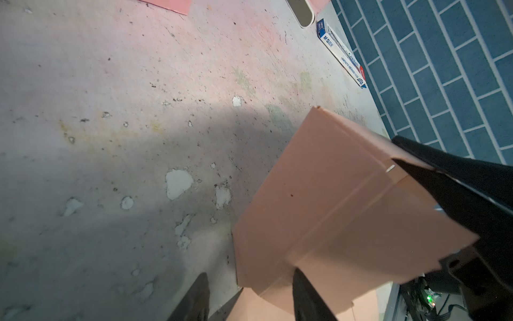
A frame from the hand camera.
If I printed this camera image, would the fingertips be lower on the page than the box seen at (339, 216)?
yes
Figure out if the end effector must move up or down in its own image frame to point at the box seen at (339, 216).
up
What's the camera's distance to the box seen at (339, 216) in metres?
0.074
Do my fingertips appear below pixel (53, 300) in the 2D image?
no
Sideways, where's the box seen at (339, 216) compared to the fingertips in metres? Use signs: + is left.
-0.038
